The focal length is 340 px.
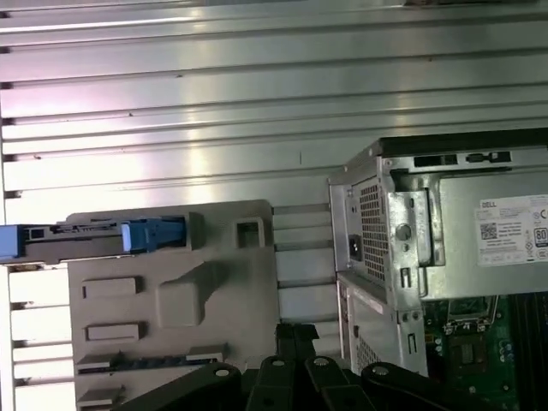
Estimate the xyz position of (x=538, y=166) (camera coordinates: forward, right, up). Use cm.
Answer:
(21.2, 16.8, 2.7)

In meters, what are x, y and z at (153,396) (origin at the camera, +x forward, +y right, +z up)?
(0.088, -0.031, -0.049)

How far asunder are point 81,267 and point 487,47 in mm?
509

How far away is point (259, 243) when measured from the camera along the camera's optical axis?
0.36 metres

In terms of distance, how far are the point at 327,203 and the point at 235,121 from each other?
13.5cm

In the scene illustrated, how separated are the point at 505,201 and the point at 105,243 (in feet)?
0.83

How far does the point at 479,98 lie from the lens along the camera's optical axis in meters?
0.38

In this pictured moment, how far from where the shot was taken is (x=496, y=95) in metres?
0.38

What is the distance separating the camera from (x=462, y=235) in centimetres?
21.2

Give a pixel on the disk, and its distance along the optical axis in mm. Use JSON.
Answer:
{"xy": [86, 240], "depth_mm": 210}

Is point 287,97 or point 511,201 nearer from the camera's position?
point 511,201

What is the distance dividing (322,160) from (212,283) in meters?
0.17

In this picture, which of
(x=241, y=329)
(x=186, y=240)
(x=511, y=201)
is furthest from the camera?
(x=241, y=329)

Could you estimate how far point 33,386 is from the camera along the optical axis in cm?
35.6

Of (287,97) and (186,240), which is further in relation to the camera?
(287,97)

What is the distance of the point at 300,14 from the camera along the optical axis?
0.38m

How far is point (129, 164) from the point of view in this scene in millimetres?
369

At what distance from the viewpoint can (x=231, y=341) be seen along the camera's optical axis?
1.167 ft
